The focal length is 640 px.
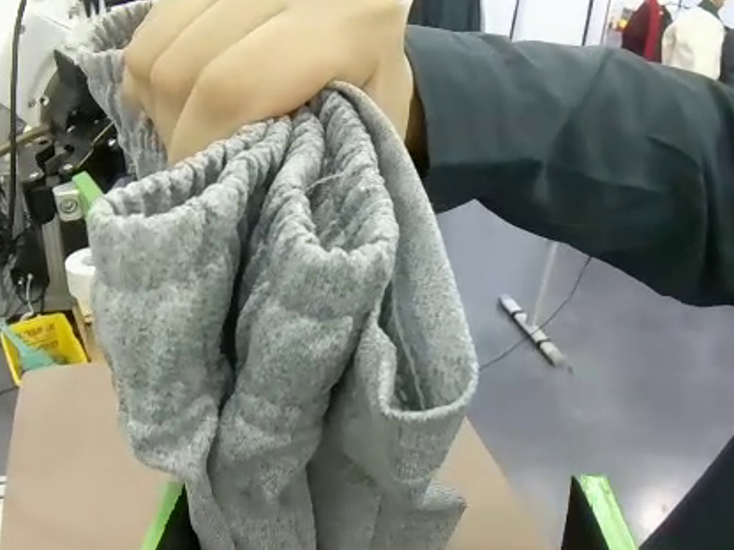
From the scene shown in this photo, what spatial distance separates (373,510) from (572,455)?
208.6 cm

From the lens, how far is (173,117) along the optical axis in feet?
0.569

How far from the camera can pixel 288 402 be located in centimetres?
11.1

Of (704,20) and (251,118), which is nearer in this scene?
(251,118)

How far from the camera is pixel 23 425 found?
72.6cm

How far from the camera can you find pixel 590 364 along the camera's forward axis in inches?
97.68

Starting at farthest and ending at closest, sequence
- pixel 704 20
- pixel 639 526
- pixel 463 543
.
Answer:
pixel 704 20, pixel 639 526, pixel 463 543

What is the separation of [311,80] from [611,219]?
227 mm

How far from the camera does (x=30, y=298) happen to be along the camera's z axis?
2211 millimetres

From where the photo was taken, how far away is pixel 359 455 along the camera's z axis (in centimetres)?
11.6

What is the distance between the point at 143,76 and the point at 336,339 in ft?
0.385

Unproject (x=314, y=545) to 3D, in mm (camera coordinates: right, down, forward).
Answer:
(-12, 58, 130)

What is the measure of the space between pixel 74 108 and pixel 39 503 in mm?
501

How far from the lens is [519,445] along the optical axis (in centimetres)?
204.6

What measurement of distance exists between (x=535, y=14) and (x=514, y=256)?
320.7cm

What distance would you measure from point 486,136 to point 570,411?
211.8 cm

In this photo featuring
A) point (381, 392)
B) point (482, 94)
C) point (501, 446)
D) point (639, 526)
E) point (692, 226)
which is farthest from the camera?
point (501, 446)

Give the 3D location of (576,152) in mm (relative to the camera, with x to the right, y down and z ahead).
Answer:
(105, -63, 308)

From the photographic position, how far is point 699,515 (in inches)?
18.51

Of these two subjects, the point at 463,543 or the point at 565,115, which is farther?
the point at 463,543

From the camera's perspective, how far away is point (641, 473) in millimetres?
1943

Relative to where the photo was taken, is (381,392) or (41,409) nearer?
(381,392)

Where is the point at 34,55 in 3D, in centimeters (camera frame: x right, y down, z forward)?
(-19.0, -12.7, 31.7)
